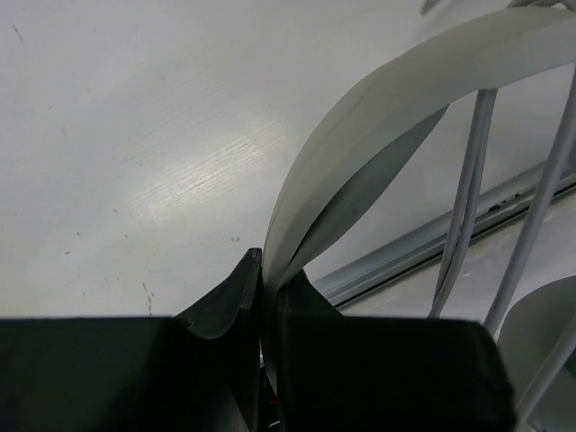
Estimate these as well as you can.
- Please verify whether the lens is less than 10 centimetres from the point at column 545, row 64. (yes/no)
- Yes.
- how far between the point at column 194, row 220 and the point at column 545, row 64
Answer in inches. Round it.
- A string stretched from the point at column 194, row 220 to the point at column 545, row 64 would measure 14 inches.
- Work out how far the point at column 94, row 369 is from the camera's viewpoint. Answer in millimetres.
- In this image, the depth of the point at column 94, row 369 is roughly 31 millimetres.
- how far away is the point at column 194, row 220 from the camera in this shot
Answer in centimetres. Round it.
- The estimated depth of the point at column 194, row 220 from the camera is 38 centimetres.
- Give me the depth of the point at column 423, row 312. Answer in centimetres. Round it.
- In this image, the depth of the point at column 423, row 312 is roughly 39 centimetres.
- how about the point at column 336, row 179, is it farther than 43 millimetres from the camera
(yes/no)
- Yes.
